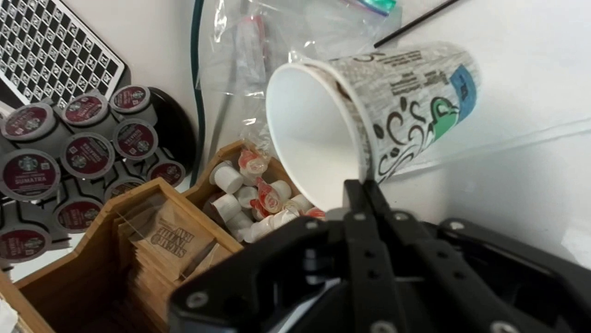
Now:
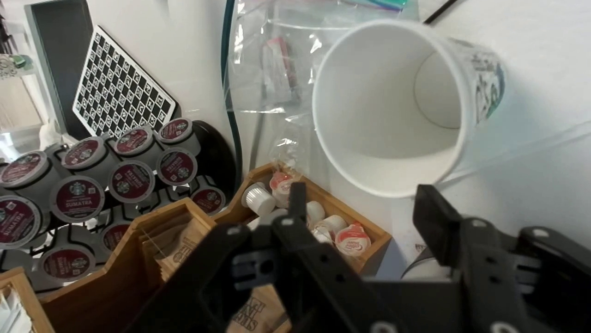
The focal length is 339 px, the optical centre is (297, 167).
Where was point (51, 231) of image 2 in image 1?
out of view
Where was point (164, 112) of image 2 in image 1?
[110, 73]
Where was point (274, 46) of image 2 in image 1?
[250, 24]
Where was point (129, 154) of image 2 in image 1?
[82, 125]
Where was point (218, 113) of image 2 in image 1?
[177, 81]
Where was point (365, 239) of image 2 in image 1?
hidden
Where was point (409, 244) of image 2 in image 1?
hidden
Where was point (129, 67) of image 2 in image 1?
[62, 16]
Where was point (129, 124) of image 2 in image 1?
[64, 82]
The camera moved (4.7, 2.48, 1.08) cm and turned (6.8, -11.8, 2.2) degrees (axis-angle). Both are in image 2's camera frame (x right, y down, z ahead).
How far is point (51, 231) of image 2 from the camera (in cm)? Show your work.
Match in image 1: out of view, so can't triangulate
Depth by eye: about 36.7 cm
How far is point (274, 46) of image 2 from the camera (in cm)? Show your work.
Match in image 1: (250, 24)
Lens distortion: small
Without the rotation = (250, 24) rotated by (-6.8, 11.8, -2.2) degrees = (316, 71)
Disparity in x = 316 - 274 = 42 px
Pixels from centre = 316 - 297 = 19 px
Depth = (focal length * move right - pixels from centre * move ahead) / disparity = (339 * 4.7 - 19 * 1.08) / 42 = (1593.3 - 20.52) / 42 = 1572.78 / 42 = 37.4 cm
